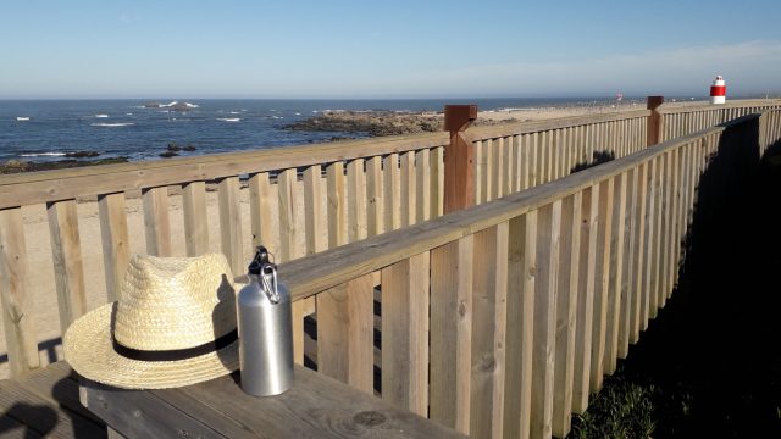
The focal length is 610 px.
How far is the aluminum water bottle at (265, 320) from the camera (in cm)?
112.5
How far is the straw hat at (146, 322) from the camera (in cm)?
119.6
